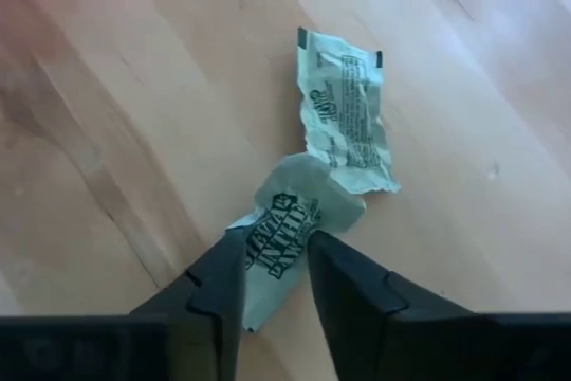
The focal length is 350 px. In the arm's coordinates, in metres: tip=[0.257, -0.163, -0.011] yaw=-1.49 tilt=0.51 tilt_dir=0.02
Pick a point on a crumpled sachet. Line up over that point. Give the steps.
Crumpled sachet: pixel (279, 238)
Spot straight below the gripper: (284, 246)
Error right in the image ≈ -0.003 m
Error up in the image ≈ 0.002 m
Image right, in the arm's axes = (cos(yaw), sin(yaw)) = (cos(-1.49), sin(-1.49)) = (0.081, -0.997)
Image up, in the arm's axes = (-sin(yaw), cos(yaw)) = (0.997, 0.081)
Move = error right × image right + error up × image up = -0.003 × (0.081, -0.997) + 0.002 × (0.997, 0.081) = (0.002, 0.003) m
New position = tip + move = (0.257, -0.163) + (0.002, 0.003) = (0.259, -0.160) m
Distance to move = √(0.002² + 0.003²) = 0.004 m
Lined up already (within 0.02 m)? 0.004 < 0.02, so yes
